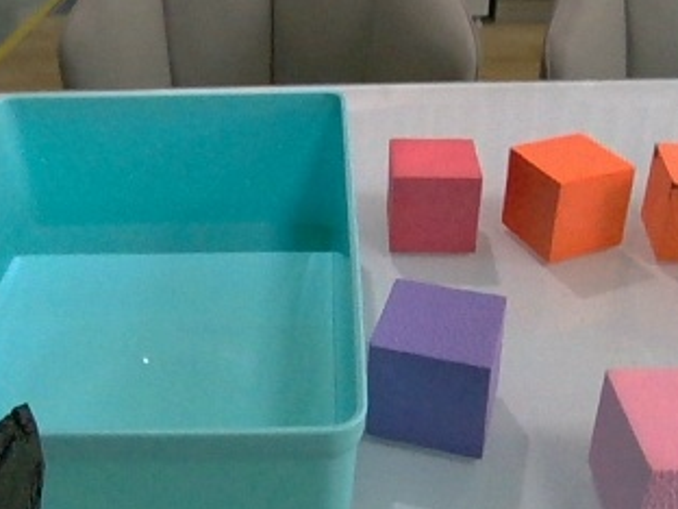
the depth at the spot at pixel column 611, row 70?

1046 mm

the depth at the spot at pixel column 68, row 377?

491 mm

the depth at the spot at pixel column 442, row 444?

438 mm

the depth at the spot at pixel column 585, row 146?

597 mm

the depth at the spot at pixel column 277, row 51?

1106 mm

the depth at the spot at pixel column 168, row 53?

1083 mm

